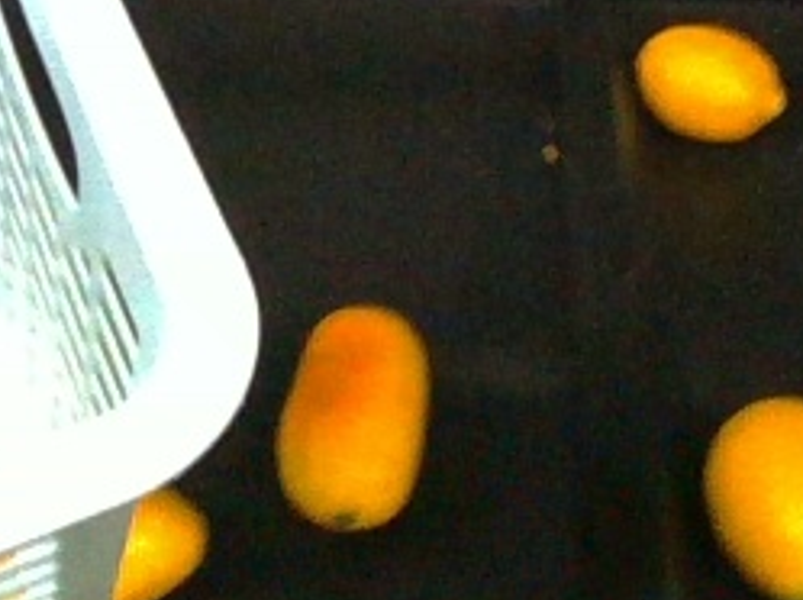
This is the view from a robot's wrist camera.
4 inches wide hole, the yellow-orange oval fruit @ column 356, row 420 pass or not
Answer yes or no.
yes
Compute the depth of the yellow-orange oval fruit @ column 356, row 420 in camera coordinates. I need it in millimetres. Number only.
522
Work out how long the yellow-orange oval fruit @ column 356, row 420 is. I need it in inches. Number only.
3.7
